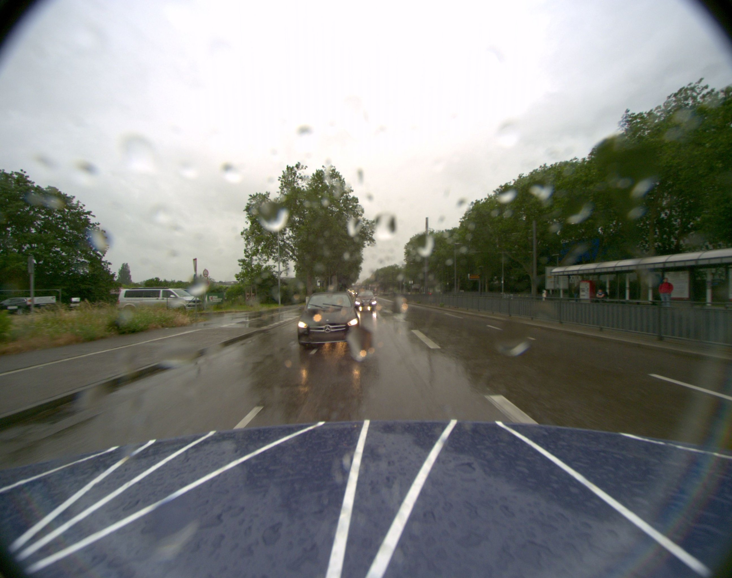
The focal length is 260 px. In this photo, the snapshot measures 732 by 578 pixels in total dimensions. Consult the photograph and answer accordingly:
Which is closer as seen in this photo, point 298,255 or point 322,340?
point 322,340

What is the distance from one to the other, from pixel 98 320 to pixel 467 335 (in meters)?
13.9

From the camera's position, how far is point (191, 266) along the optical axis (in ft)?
42.5

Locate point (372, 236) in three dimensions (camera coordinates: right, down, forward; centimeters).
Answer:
(76, -814, 3811)

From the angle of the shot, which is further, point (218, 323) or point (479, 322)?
point (218, 323)

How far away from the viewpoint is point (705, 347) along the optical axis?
5.39m

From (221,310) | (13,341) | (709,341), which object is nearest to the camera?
(709,341)

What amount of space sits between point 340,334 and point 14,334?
8.67 metres

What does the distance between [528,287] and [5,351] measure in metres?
68.6

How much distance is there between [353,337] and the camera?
701cm

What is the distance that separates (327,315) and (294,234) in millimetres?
31952

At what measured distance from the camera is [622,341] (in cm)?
687

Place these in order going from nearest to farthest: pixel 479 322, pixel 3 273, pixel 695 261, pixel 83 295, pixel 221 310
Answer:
pixel 479 322
pixel 695 261
pixel 221 310
pixel 3 273
pixel 83 295

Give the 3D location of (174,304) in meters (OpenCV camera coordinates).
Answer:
(-13.83, 0.87, 18.43)

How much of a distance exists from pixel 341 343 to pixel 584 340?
7016 millimetres

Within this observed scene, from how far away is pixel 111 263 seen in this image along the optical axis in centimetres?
3369

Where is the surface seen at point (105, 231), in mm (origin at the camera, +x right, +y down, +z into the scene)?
(-35809, -8199, 35095)

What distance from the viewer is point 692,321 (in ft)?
18.2

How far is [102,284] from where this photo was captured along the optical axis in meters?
32.6

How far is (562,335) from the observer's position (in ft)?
26.8

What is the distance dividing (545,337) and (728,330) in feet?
15.6

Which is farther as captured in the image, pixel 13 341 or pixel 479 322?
pixel 479 322

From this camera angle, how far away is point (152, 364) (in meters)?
5.90
